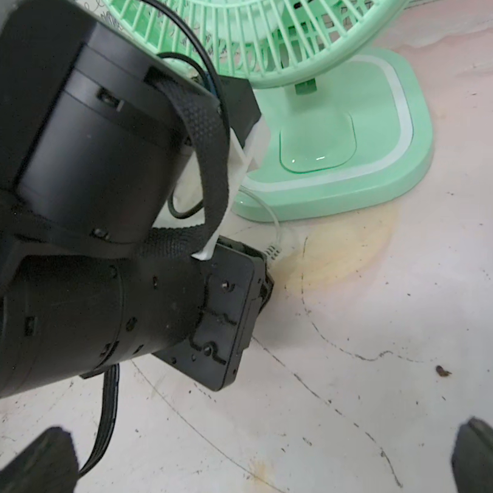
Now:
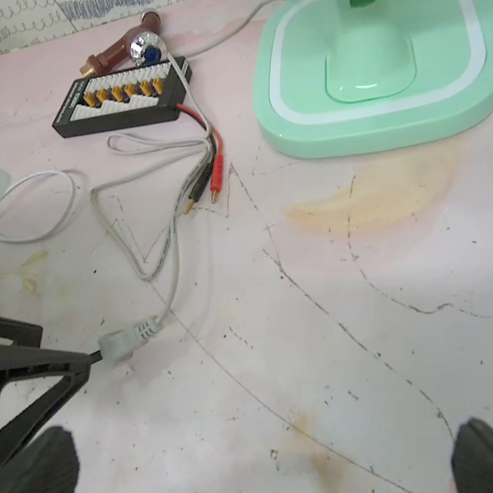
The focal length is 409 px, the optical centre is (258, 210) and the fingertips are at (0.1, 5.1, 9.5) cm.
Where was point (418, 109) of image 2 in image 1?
[360, 178]
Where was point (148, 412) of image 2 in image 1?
[115, 472]
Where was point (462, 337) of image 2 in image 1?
[400, 381]
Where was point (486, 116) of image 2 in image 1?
[416, 183]
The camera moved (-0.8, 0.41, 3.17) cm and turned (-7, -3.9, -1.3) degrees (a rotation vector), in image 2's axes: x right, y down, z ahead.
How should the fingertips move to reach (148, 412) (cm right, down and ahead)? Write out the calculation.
Same point in image 1: (115, 472)
Lens distortion: small, but non-square pixels can throw off triangulation
Depth ≈ 25.2 cm
Right of the camera ≈ -6.8 cm
Down from the camera ≈ 11.6 cm
From the fingertips = (right, down, depth) - fingertips = (-6.8, 11.6, 25.2) - (0.1, 5.1, 9.5) = (-6.9, 6.5, 15.7) cm
Would closing now pinch that exact spot? no
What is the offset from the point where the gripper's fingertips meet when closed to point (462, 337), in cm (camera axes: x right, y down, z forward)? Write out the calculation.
Same point in image 1: (400, 381)
Lens distortion: small
With the camera's turn undone = (400, 381) rotated by (7, 3.9, 1.3) degrees = (422, 332)
Parallax in x = 422 - 462 = -40 px
Pixels from centre = 422 - 258 = 164 px
Depth = (focal length * move right - pixels from centre * move ahead) / parallax = (409 * (-0.8) - 164 * 3.17) / (-40) = (-327.2 - 519.88) / (-40) = -847.08 / (-40) = 21.2 cm
Right of the camera ≈ 10.6 cm
Down from the camera ≈ 6.2 cm
From the fingertips = (right, down, depth) - fingertips = (10.6, 6.2, 21.2) - (0.1, 5.1, 9.5) = (10.5, 1.1, 11.7) cm
Would closing now pinch that exact spot? no
